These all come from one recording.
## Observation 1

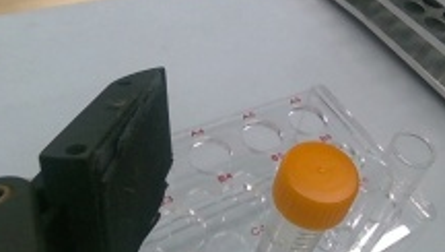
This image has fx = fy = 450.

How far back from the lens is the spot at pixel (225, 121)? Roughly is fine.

7 inches

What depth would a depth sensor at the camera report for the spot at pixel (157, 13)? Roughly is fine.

14 inches

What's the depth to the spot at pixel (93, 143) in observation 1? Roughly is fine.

3 inches

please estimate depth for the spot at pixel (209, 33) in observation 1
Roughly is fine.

14 inches

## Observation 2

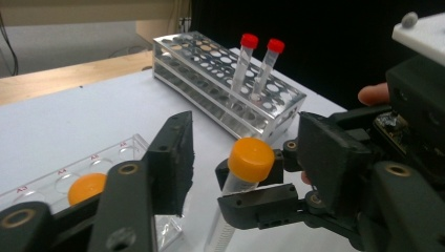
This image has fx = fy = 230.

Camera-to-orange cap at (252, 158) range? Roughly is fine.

4 inches

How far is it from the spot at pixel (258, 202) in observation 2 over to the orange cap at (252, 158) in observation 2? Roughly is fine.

1 inch

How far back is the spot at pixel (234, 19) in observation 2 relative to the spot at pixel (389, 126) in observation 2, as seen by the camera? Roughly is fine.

45 inches

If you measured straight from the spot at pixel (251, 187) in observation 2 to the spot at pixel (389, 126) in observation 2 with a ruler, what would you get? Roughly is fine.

4 inches

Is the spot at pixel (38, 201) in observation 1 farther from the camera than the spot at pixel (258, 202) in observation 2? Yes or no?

No

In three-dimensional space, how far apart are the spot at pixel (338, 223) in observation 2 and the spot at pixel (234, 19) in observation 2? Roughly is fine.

53 inches

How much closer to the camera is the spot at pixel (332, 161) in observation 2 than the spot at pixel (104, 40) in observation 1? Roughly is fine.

10 inches

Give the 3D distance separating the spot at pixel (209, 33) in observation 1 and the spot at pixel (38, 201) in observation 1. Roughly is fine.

11 inches

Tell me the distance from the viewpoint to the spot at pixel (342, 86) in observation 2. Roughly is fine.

38 inches

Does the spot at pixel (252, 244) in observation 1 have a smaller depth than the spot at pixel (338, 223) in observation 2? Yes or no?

No

